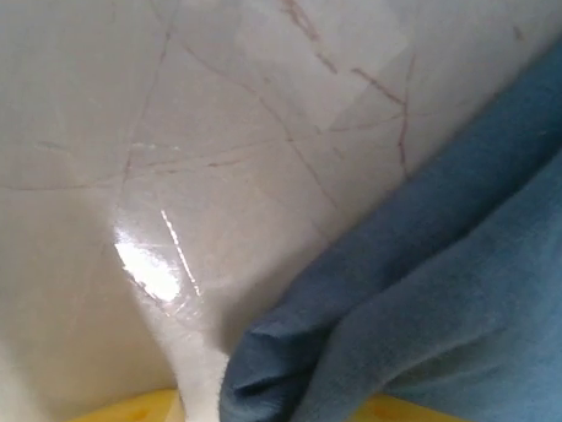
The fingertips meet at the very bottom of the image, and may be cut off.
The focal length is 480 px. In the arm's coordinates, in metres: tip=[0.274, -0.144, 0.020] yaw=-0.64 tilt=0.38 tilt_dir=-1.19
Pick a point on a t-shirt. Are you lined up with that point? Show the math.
T-shirt: at (508, 243)
Where the gripper would land: (259, 413)
Offset right in the image ≈ 0.036 m
Offset up in the image ≈ 0.039 m
Image right, in the arm's axes = (cos(yaw), sin(yaw)) = (cos(-0.64), sin(-0.64)) = (0.802, -0.597)
Image up, in the arm's axes = (-sin(yaw), cos(yaw)) = (0.597, 0.802)
Move = offset right × image right + offset up × image up = 0.036 × (0.802, -0.597) + 0.039 × (0.597, 0.802) = (0.052, 0.010) m
Target = tip + move = (0.274, -0.144) + (0.052, 0.010) = (0.326, -0.134) m
Distance to move = √(0.052² + 0.010²) = 0.053 m
Lined up (within 0.02 m)? 0.053 ≥ 0.02, so no
